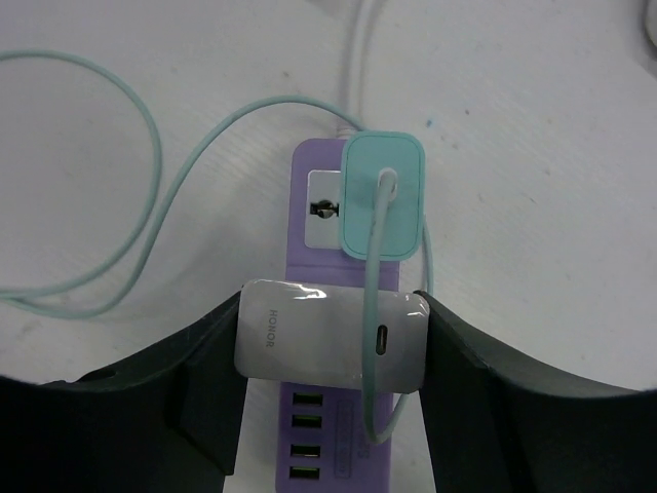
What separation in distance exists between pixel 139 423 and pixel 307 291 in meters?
0.064

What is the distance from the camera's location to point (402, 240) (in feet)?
0.434

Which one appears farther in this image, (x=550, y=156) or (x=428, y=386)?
(x=550, y=156)

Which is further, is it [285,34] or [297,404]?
[285,34]

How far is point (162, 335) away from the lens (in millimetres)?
194

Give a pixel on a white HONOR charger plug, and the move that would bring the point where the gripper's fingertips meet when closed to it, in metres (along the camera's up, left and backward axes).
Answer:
(308, 334), offset (-0.006, 0.007, 0.031)

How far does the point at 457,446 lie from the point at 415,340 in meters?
0.034

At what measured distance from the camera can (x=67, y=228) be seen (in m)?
0.191

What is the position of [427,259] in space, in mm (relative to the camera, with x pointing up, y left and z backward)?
(-3, -46, -206)

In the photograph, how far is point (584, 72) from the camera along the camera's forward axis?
0.217 m

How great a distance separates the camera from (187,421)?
0.263 feet

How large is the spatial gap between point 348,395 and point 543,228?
143 millimetres

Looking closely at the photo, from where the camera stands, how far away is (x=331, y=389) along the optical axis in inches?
5.51

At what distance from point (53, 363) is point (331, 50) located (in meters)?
0.204

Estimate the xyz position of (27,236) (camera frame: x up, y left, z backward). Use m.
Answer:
(0.008, 0.147, -0.190)

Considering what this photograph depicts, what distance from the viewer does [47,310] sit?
0.190m

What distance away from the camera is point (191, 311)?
196 mm

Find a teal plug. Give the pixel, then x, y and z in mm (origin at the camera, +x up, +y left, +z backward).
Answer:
(382, 195), at (18, -14, -128)

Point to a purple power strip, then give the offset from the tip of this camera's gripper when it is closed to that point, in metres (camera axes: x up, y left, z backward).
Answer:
(320, 437), offset (-0.046, 0.004, 0.010)

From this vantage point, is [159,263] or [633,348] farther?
[633,348]

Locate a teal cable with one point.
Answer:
[154,154]
